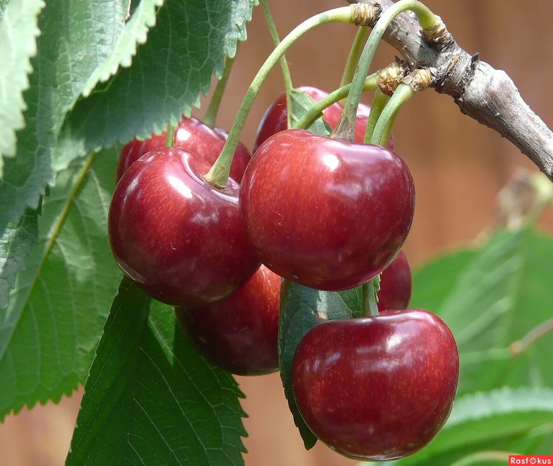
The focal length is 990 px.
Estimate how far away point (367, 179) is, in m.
0.135
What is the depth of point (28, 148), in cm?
13.7
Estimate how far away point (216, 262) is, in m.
0.145
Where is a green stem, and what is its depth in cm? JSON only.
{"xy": [256, 85], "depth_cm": 14.9}
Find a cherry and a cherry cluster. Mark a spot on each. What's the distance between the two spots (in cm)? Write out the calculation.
Cherry: at (326, 207), depth ≈ 13.5 cm
Cherry cluster: at (302, 245), depth ≈ 13.6 cm
Gap across the image ≈ 0.6 cm
Depth gap = 13.6 − 13.5 = 0.1 cm
Straight-line distance = √(gap across the image² + depth gap²) = √(0.6² + 0.1²) = 0.6 cm
